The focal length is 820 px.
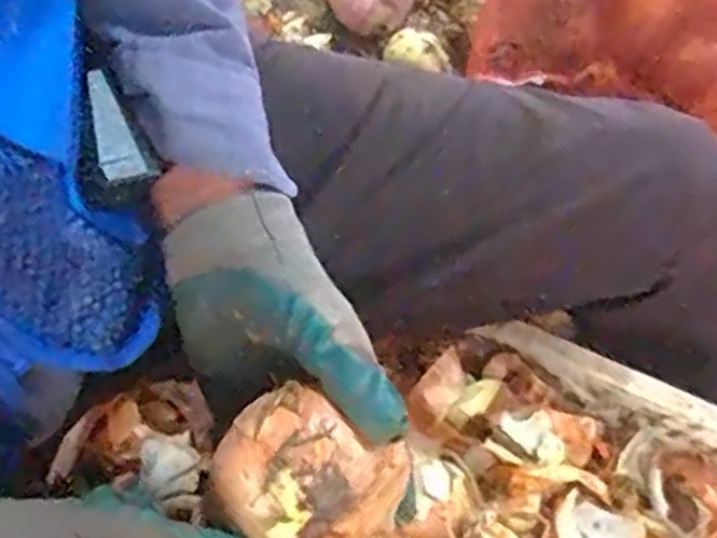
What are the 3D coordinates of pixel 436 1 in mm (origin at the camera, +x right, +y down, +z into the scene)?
(99, -344, 1063)

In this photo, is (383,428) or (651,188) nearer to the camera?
(383,428)

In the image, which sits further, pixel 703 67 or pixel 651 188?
pixel 703 67

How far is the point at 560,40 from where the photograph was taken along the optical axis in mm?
1004

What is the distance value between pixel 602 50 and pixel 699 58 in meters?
0.109

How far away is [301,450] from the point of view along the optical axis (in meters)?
0.371

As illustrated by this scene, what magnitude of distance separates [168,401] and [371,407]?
0.265m

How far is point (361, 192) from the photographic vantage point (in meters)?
0.571

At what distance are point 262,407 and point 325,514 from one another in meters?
0.058

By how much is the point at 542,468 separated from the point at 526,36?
606 millimetres

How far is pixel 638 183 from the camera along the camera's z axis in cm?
52.7

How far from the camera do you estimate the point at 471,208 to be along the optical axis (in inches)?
21.56

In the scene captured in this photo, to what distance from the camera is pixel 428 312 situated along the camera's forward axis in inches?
23.10

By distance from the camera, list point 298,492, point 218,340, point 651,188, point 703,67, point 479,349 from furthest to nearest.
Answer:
1. point 703,67
2. point 479,349
3. point 651,188
4. point 218,340
5. point 298,492

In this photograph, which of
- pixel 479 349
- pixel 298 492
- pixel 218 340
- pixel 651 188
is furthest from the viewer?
pixel 479 349

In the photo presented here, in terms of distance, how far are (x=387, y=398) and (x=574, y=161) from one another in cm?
23.8

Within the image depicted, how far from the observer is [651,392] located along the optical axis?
60.4 centimetres

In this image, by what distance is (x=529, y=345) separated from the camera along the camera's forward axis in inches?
24.21

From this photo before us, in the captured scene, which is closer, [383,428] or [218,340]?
[383,428]

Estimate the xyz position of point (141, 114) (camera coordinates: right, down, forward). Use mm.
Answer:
(-113, -80, 425)

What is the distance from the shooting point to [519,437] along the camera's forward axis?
605 millimetres

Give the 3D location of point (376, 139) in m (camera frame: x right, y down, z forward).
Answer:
(0.012, -0.088, 0.561)

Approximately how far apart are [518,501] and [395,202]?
233 millimetres
